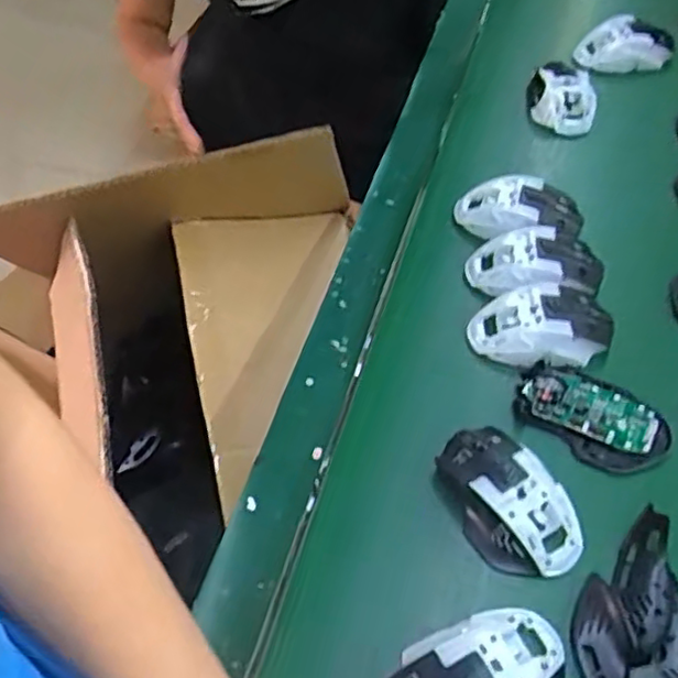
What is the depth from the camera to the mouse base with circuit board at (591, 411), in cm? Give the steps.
Edge pixels: (516, 385), (666, 453)
Physical span across the line of sight ≈ 12.6 cm
Apparent span = √((666 − 516)² + (453 − 385)²) = 165 px
Focal length ≈ 720 px
Depth = focal length × physical span ÷ apparent span = 720 × 12.6 ÷ 165 = 55.0 cm
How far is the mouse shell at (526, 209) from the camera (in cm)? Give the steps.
Edge pixels: (453, 211), (576, 205)
Physical span across the line of sight ≈ 11.5 cm
Apparent span = √((576 − 453)² + (211 − 205)²) = 123 px
Depth = focal length × physical span ÷ apparent span = 720 × 11.5 ÷ 123 = 67.3 cm
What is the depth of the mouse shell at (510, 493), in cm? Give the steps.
Edge pixels: (452, 435), (564, 574)
Physical span across the line of sight ≈ 12.4 cm
Apparent span = √((564 − 452)² + (574 − 435)²) = 179 px
Depth = focal length × physical span ÷ apparent span = 720 × 12.4 ÷ 179 = 49.9 cm
